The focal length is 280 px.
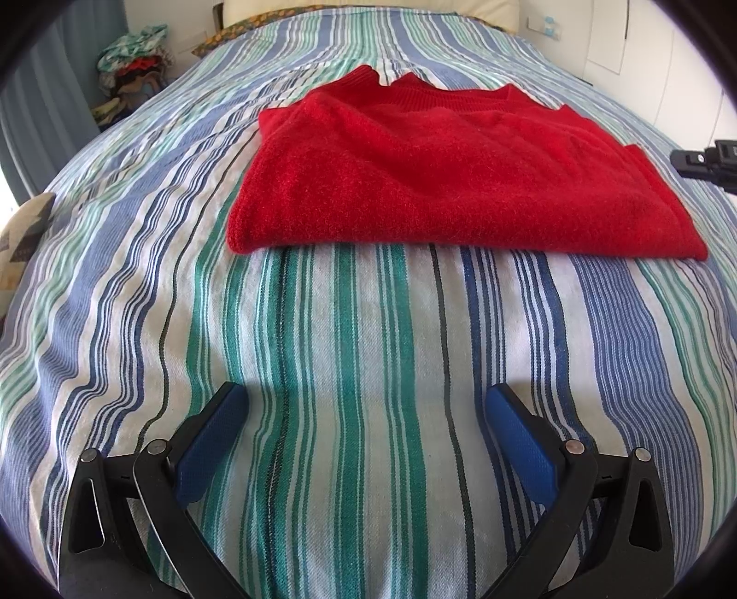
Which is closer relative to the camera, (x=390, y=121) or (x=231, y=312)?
(x=231, y=312)

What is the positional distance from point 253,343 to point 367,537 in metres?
0.081

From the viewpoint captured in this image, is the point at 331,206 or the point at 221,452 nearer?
the point at 221,452

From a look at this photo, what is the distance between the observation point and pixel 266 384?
9.9 cm

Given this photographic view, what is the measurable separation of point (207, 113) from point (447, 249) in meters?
0.407

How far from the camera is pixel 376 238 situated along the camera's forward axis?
11.6 cm

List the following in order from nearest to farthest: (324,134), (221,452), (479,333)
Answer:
(221,452) < (479,333) < (324,134)

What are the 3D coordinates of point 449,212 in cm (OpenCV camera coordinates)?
(3.6, -3.9, 11.0)

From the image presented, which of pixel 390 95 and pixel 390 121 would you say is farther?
pixel 390 95

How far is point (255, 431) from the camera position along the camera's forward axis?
91 millimetres

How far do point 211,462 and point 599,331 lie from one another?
0.154 meters

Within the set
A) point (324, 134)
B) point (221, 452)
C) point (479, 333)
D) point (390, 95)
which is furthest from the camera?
point (390, 95)

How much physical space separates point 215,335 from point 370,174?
96 millimetres

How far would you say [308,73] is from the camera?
0.370 metres

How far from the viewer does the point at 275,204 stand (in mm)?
112

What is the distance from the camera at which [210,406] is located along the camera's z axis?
0.267 feet

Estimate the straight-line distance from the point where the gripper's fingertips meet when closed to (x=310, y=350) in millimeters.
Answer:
40

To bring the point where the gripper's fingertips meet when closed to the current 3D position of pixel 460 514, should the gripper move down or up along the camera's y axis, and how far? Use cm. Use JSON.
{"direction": "down", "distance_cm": 3.2}

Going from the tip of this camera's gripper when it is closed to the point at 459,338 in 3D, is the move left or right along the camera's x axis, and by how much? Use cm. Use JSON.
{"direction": "right", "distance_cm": 3.6}

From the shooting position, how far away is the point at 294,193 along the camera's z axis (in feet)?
0.371

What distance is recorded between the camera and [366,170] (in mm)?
116

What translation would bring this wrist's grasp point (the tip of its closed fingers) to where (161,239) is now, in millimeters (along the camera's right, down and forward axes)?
(-122, -75, 8)

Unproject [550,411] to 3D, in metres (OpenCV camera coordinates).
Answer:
(0.070, 0.039, 0.084)

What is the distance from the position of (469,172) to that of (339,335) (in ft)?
0.346

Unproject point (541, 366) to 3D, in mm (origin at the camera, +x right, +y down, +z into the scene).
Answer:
(68, 23, 91)

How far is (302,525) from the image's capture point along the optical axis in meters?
0.070

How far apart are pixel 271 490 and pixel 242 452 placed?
1.8cm
